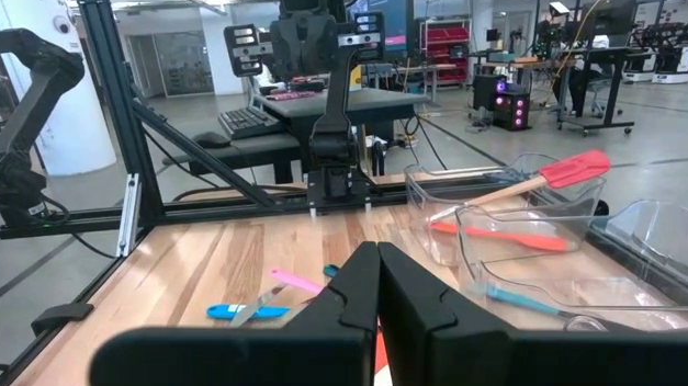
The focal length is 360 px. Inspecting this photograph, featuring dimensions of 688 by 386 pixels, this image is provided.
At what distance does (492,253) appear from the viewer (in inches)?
20.62

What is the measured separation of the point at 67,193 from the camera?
3.092 metres

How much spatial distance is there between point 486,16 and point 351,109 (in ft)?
16.670

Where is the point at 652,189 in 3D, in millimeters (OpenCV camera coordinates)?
(2360, -30, 2718)

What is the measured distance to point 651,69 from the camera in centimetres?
547.1

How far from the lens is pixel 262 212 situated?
0.694 metres

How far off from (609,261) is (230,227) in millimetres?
600

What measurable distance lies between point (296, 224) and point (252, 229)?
0.080 metres

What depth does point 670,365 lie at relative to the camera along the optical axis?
0.112 ft

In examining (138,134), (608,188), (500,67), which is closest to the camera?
(138,134)

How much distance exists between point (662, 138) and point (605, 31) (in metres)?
1.329

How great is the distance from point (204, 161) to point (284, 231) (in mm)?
195

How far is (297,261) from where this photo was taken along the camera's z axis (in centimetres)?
53.9

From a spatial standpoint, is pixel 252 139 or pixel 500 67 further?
pixel 500 67

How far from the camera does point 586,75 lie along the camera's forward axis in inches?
170.28

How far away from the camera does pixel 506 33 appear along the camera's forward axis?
16.848 ft

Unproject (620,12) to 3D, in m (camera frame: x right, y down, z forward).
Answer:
(2.977, -1.944, 3.842)

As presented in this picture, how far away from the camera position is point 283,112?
1.009 m

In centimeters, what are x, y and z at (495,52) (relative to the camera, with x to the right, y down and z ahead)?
(212.1, -197.6, 500.3)

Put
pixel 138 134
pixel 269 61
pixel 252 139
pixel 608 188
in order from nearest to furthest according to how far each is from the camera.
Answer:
pixel 269 61, pixel 138 134, pixel 252 139, pixel 608 188

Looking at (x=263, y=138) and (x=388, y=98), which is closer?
(x=263, y=138)

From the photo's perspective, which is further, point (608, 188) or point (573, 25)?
point (573, 25)

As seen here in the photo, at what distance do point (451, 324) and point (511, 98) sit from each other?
5098mm
